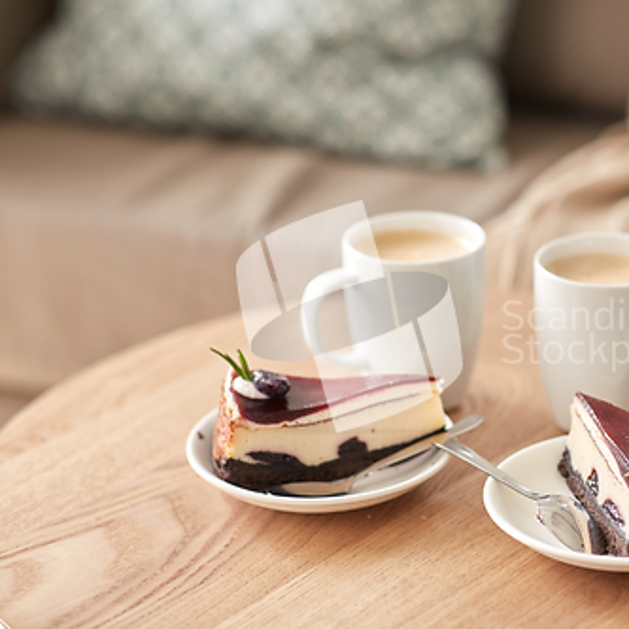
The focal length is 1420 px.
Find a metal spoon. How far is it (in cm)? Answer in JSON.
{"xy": [374, 467], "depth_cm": 78.0}
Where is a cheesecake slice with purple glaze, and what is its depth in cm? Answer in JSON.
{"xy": [318, 424], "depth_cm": 76.1}
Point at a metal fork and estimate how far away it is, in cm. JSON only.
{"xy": [546, 503], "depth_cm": 74.4}
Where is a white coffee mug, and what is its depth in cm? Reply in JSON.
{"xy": [614, 327], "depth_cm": 80.4}
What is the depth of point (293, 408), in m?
0.759
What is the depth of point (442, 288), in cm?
84.2
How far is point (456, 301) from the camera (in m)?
0.851
